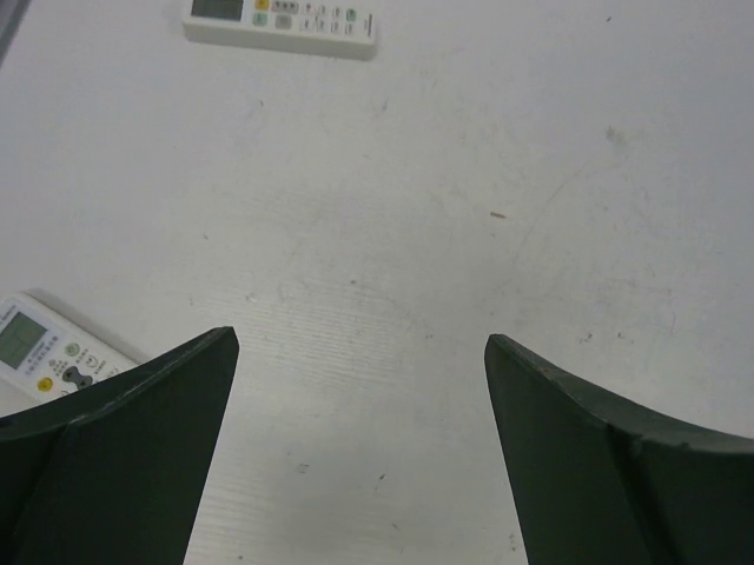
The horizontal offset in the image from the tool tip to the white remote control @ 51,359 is 19.5 centimetres to the left.
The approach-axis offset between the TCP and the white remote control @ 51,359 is 6.0 centimetres.
